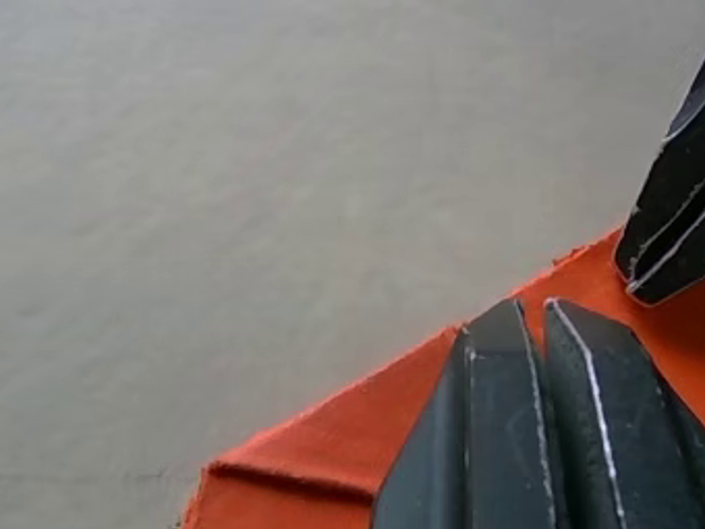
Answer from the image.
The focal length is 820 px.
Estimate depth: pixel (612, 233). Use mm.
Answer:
118
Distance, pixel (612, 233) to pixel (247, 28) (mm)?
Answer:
71
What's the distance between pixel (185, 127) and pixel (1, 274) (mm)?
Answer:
34
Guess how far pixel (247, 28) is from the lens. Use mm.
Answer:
143
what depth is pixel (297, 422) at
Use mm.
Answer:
102
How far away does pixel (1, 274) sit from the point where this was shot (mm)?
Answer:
117
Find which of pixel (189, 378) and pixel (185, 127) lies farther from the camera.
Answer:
pixel (185, 127)
